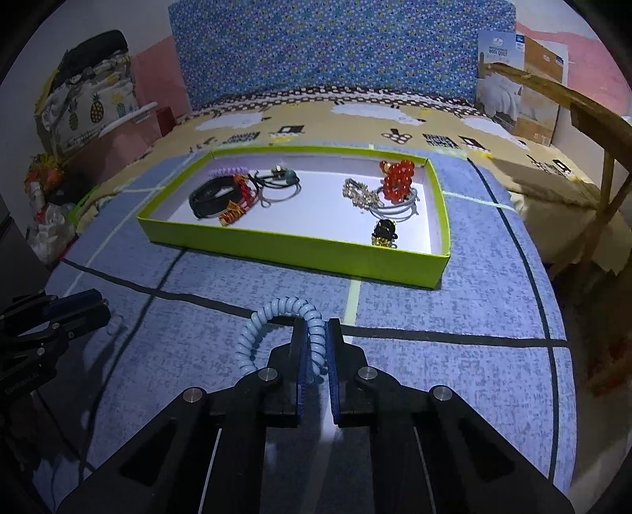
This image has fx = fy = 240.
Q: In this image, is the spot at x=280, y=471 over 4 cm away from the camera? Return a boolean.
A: true
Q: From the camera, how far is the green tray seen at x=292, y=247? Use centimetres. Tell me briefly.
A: 15.9 cm.
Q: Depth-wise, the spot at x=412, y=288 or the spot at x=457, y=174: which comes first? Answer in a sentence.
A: It's the spot at x=412, y=288.
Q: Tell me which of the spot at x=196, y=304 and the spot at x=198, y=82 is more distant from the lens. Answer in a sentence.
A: That's the spot at x=198, y=82.
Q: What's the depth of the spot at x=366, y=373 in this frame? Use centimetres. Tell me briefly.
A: Roughly 7.6 cm.
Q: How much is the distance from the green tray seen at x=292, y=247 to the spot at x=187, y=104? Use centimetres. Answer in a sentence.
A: It's about 155.2 cm.
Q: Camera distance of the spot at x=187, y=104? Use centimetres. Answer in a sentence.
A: That's 109.6 cm.
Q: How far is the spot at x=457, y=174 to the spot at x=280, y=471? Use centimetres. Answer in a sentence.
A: It comes to 34.2 cm.
